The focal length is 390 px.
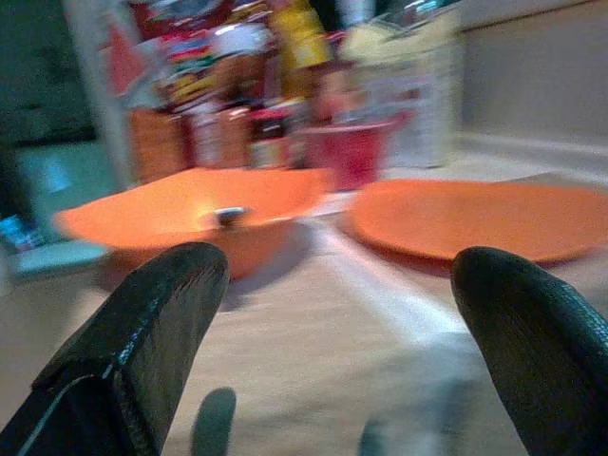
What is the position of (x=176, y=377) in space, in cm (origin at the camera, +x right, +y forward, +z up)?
(-2.6, 7.6, -3.0)

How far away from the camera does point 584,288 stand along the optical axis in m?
0.235

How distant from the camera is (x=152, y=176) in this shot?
54.6cm

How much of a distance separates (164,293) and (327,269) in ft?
0.727

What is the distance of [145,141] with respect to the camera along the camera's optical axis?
528 millimetres

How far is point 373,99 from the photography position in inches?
22.89

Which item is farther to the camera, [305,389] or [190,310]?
[305,389]

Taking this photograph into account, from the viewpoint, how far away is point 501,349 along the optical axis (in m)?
0.081

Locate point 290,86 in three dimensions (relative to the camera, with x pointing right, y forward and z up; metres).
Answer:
(-0.025, 0.592, 0.214)

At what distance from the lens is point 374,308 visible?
233 mm

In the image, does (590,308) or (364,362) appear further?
(364,362)

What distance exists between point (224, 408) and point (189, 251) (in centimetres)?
10.8

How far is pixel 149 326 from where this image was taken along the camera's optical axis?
6.4 centimetres

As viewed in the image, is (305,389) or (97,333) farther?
(305,389)

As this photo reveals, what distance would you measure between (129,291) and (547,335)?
76mm

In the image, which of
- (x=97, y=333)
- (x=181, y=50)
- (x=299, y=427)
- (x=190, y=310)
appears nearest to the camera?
(x=97, y=333)

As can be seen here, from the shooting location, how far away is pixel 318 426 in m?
0.180

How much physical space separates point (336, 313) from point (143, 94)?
471 mm

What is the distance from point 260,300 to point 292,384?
0.080 meters

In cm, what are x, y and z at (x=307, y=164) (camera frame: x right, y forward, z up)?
(0.1, 52.4, 8.3)

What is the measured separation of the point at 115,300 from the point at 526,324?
76 millimetres

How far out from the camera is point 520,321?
0.243 feet

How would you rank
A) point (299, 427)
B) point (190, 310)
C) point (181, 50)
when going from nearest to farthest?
point (190, 310)
point (299, 427)
point (181, 50)
